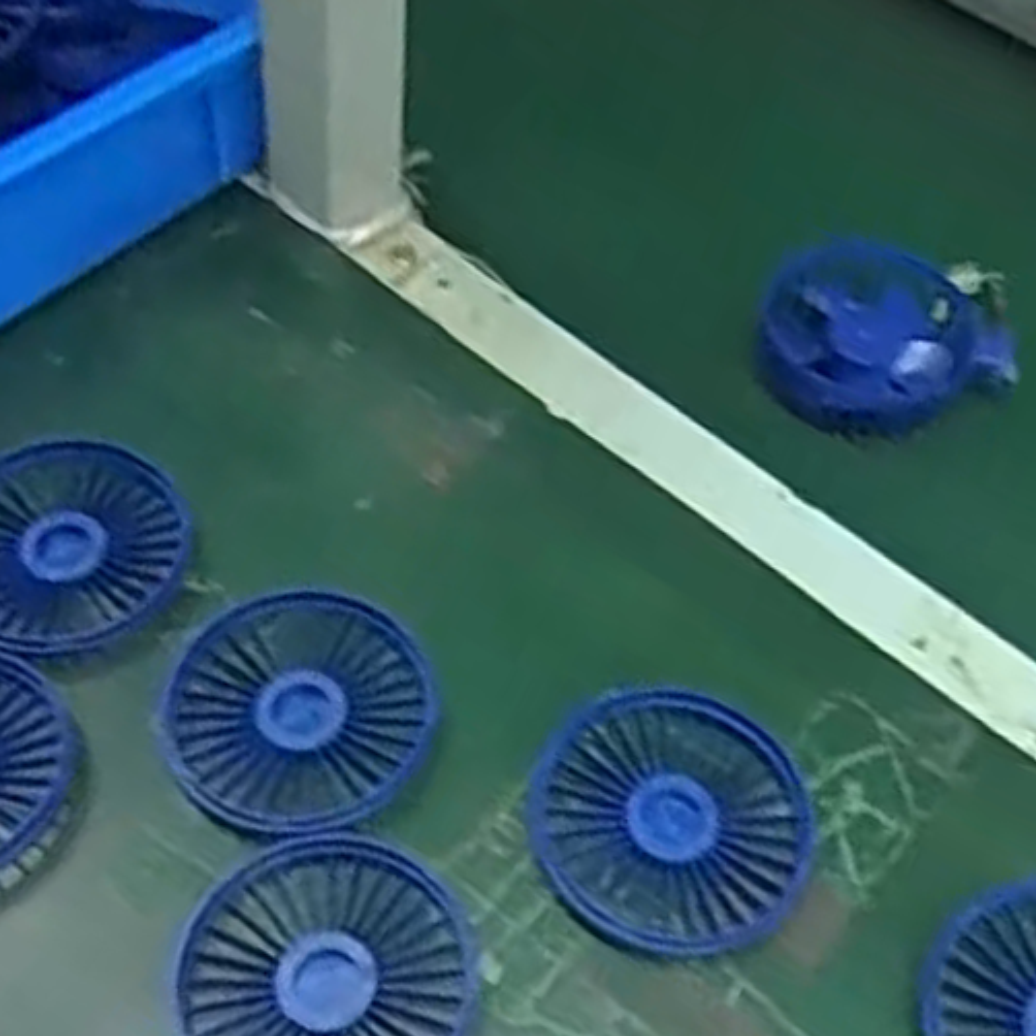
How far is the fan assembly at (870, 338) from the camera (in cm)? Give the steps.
Edges: (754, 339), (1013, 339)
Actual size ≈ 10.9 cm
Apparent size = 1013 - 754 = 259 px
Focal length ≈ 1450 px
Depth = focal length × actual size / apparent size = 1450 × 10.9 / 259 = 61.0 cm
